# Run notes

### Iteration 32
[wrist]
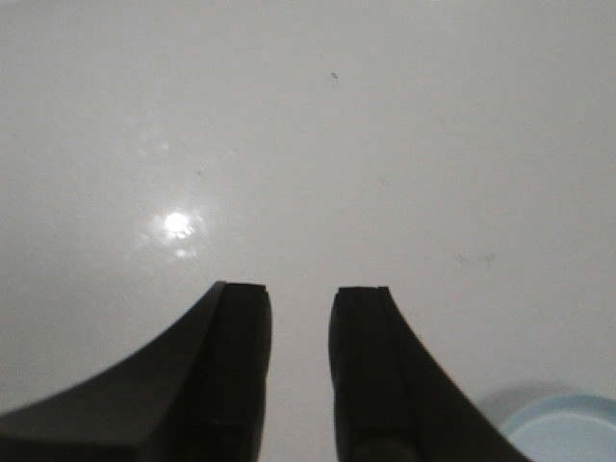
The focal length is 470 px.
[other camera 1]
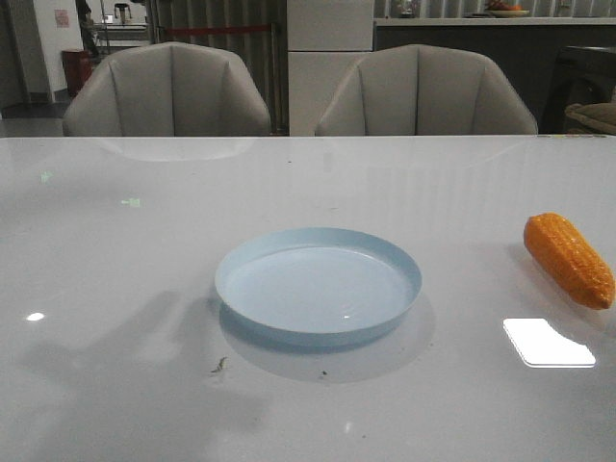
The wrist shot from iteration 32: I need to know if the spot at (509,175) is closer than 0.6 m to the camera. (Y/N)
Y
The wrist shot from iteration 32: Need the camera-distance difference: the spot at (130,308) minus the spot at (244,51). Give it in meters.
-0.107

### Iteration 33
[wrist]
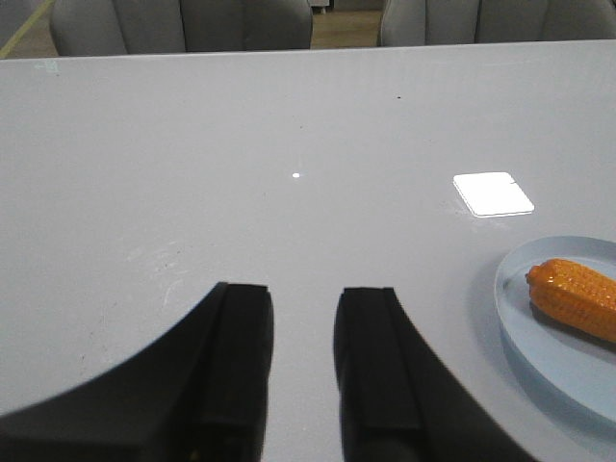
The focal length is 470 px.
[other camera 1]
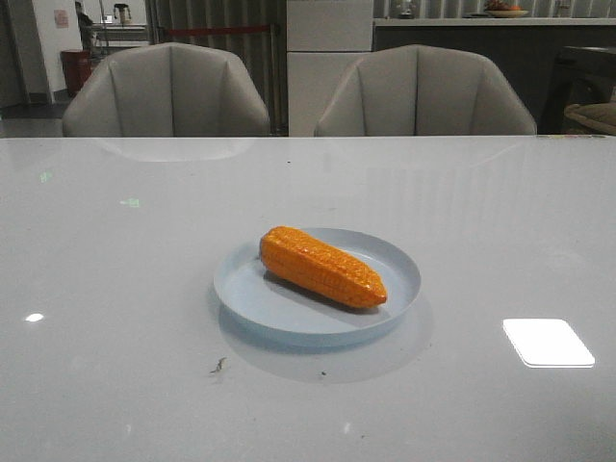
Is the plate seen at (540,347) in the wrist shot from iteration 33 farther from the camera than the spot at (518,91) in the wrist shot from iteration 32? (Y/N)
N
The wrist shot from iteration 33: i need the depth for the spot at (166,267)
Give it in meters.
0.421
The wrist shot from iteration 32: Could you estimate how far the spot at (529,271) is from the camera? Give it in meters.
0.401
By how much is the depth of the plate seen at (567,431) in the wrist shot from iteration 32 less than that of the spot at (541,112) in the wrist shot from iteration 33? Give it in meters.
0.307
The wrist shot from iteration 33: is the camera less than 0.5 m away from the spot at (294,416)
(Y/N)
Y
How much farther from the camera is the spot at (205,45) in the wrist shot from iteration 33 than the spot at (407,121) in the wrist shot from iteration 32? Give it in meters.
0.572
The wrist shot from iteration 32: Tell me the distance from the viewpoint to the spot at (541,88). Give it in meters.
0.480
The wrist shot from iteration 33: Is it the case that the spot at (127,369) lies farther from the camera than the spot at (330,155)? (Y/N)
N
